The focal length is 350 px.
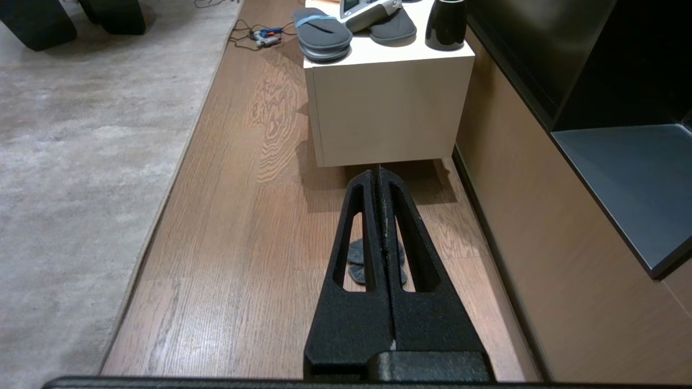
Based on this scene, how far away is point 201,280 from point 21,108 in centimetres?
122.0

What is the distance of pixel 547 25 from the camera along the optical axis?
2.040ft

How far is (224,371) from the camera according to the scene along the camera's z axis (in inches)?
28.18

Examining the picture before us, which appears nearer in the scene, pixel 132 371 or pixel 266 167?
pixel 132 371

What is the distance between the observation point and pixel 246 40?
1.76 metres

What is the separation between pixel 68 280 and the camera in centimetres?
85.7

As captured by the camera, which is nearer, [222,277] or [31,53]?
[222,277]

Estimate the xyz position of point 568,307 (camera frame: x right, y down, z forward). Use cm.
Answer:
(37.8, 19.6, 58.2)

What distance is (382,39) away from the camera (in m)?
0.79

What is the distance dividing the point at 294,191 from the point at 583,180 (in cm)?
73.2

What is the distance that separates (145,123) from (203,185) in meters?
0.45

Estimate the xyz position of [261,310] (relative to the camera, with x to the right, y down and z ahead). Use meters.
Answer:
(-0.192, 0.269, 0.792)

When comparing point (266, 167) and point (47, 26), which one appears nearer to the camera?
point (266, 167)

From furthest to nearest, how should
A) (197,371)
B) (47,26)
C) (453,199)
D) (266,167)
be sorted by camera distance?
(47,26) > (266,167) > (453,199) > (197,371)

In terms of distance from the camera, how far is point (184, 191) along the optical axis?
1061 millimetres

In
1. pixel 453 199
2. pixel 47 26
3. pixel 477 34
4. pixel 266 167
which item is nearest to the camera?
pixel 477 34

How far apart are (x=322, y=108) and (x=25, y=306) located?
0.84 m

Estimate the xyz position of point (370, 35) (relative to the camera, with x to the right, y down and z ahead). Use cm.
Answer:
(5.8, -37.3, 82.8)

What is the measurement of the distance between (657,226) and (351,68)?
59.5 centimetres

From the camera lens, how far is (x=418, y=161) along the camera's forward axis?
1.11 m

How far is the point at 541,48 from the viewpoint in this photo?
0.64 meters

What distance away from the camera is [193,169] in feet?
3.70

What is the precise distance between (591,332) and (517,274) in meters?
0.23
